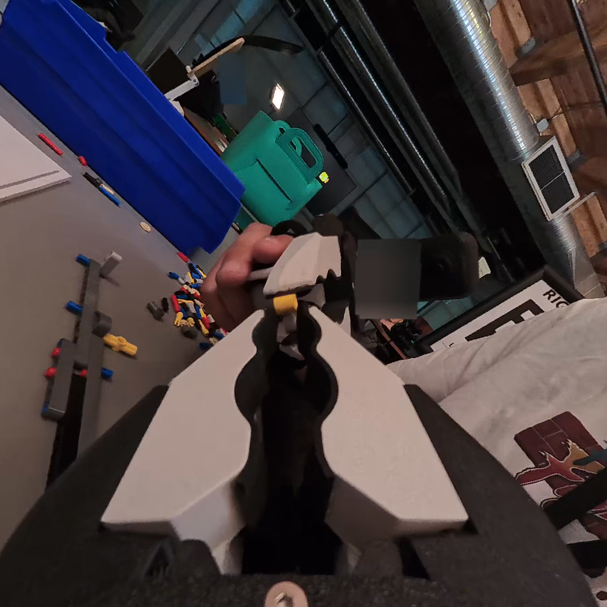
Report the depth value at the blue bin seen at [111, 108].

415 mm

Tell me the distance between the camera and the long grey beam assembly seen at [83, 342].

211 mm

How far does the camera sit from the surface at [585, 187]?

4177 mm

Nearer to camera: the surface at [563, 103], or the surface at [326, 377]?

the surface at [326, 377]

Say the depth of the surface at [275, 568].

198 mm

